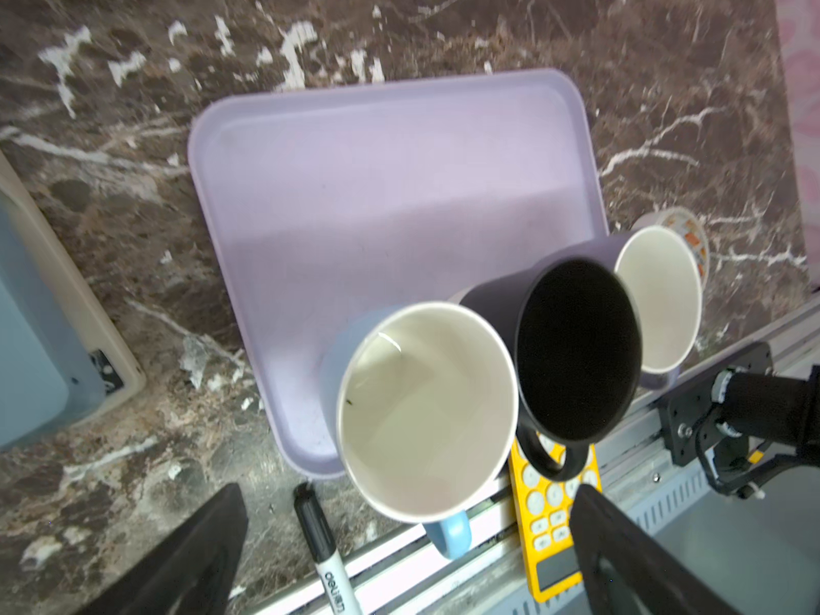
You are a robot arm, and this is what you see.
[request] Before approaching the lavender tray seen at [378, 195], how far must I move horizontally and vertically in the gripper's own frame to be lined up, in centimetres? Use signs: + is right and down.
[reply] [-1.5, -4.5]
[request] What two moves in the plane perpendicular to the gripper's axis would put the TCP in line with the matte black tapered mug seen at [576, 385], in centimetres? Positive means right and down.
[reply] [10.7, 4.6]
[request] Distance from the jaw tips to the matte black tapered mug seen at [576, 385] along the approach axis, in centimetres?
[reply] 10.5
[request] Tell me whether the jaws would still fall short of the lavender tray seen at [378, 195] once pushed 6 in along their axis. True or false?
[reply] True
